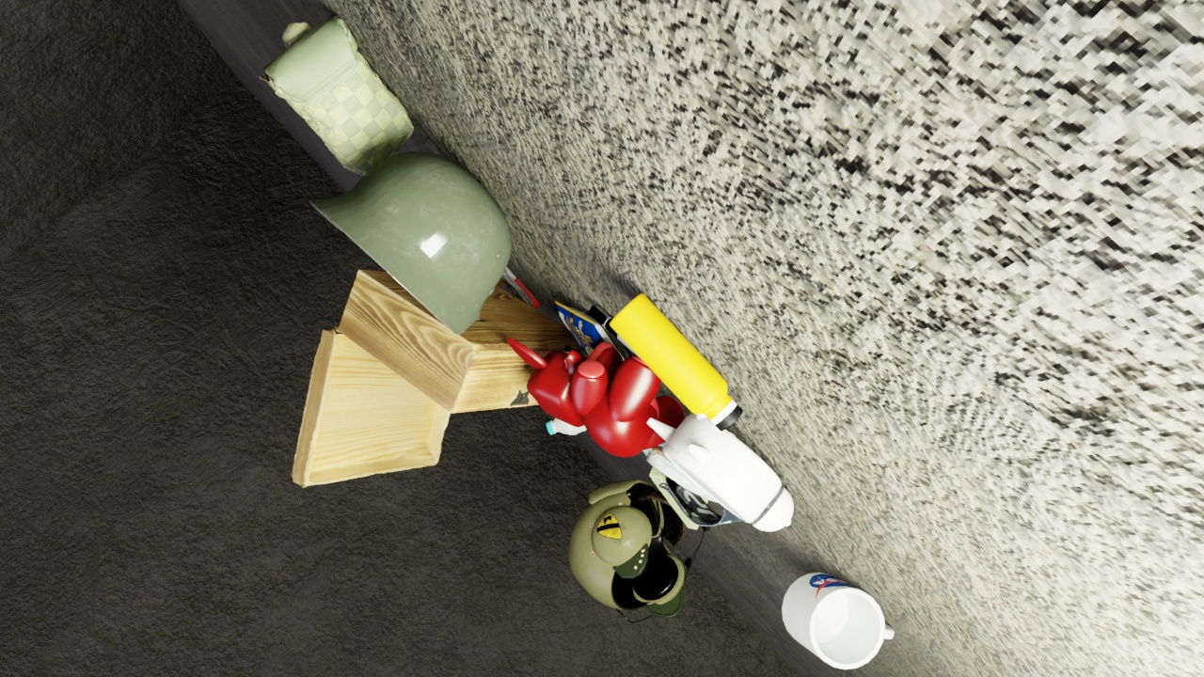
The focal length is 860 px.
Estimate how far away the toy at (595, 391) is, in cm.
105.6
